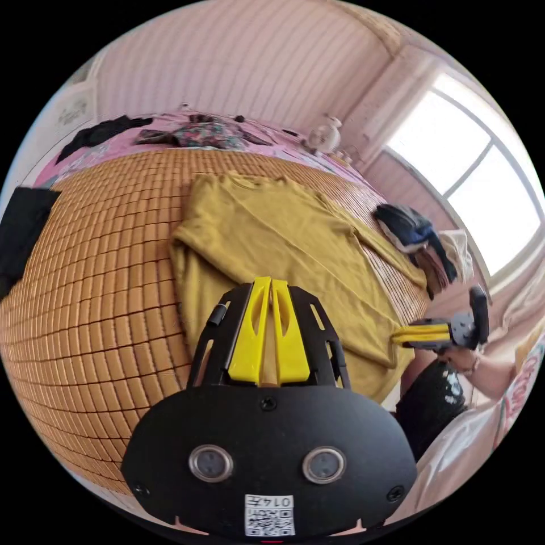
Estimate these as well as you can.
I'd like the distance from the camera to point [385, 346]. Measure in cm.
approximately 23.2 centimeters

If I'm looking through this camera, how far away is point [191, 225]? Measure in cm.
approximately 20.0 centimeters

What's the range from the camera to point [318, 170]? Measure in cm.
approximately 60.3 centimeters

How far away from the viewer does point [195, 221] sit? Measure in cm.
approximately 20.5 centimeters

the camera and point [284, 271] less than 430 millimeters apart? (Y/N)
Y

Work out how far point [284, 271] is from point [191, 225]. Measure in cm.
approximately 15.3 centimeters

